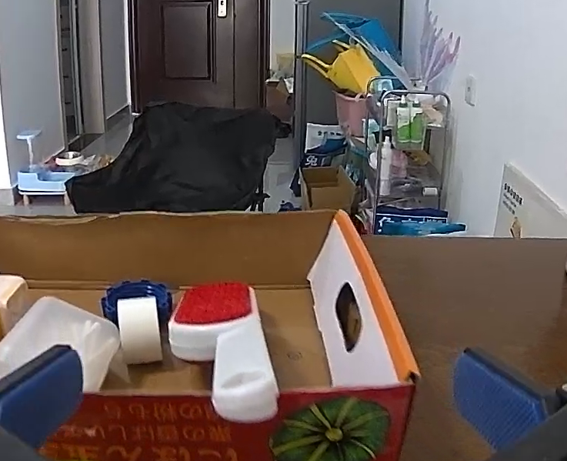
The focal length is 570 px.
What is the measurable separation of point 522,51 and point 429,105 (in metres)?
0.599

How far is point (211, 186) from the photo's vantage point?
67.25 inches

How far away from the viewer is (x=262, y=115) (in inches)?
66.20

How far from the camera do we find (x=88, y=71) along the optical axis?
146.95 inches

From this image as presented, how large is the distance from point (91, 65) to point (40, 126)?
35.06 inches

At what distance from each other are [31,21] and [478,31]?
2.361 metres

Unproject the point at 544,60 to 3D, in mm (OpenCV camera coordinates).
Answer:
(615, -396, 1207)

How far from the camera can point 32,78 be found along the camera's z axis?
288.8cm

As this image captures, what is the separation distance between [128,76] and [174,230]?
450.5cm

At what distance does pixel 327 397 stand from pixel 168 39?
466.1 cm

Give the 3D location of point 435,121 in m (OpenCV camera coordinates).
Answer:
(0.533, -0.376, 1.929)

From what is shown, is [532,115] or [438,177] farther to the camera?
[438,177]

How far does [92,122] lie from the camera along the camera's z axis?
383.0 centimetres

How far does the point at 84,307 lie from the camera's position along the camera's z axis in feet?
1.463

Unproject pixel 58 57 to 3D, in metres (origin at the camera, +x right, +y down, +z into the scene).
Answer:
(-1.385, -1.065, 3.235)

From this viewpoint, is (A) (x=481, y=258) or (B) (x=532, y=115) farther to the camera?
(B) (x=532, y=115)

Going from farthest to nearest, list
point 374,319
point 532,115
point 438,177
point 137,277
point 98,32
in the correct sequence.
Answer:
1. point 98,32
2. point 438,177
3. point 532,115
4. point 137,277
5. point 374,319

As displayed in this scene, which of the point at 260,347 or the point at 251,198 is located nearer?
the point at 260,347

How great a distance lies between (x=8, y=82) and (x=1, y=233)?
2.548 meters

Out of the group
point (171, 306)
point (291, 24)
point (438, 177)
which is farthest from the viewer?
point (291, 24)

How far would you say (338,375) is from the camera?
357 mm

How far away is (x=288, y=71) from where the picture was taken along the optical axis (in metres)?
4.334

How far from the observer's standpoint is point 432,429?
327 mm
